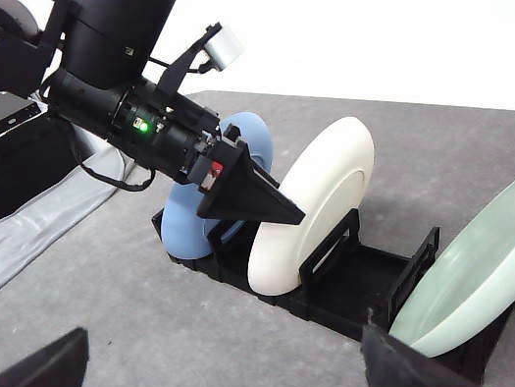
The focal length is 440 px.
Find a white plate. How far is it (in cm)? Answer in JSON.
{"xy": [326, 182], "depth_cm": 37.7}
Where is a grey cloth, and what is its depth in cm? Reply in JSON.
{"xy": [208, 378], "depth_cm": 46.1}
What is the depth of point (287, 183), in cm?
37.1
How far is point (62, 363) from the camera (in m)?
0.106
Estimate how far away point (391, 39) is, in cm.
73.0
